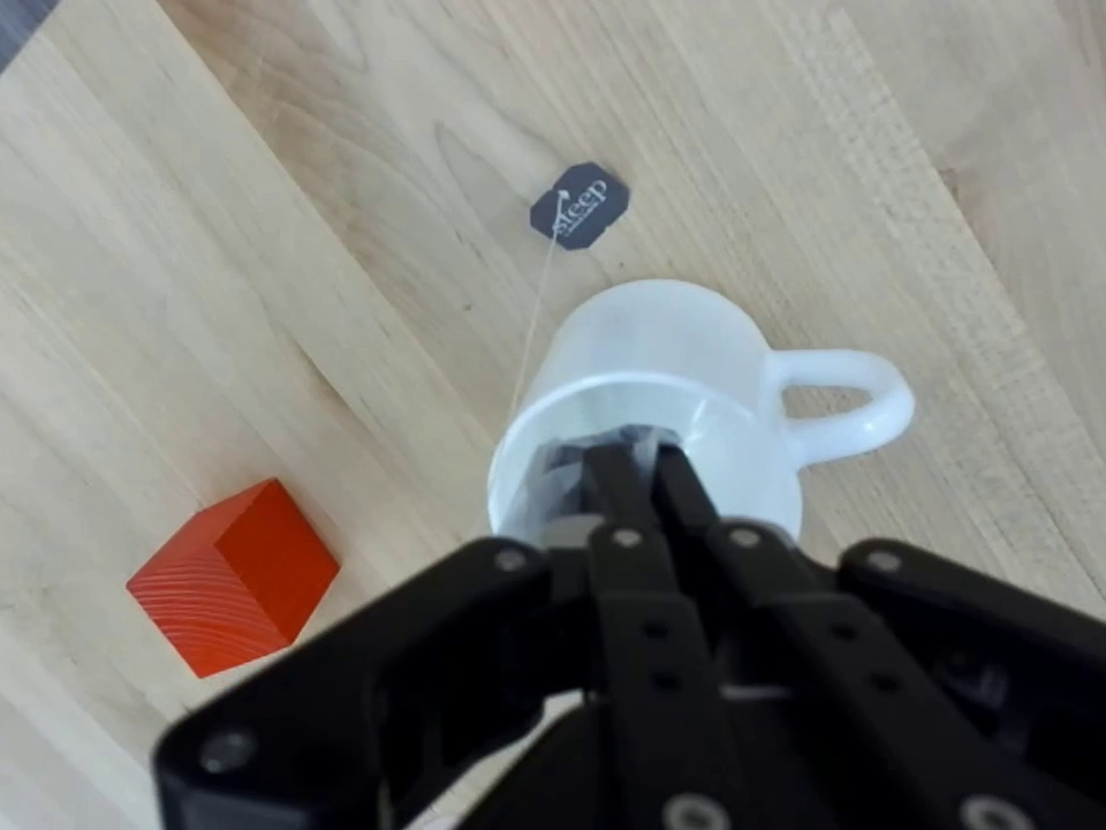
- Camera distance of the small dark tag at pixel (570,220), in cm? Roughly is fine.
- about 28 cm
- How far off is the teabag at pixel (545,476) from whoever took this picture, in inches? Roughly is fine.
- about 8 in
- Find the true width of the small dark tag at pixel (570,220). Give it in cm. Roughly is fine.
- about 3 cm
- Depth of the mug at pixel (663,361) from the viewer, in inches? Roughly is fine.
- about 8 in
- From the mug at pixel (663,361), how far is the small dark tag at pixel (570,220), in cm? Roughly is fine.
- about 9 cm
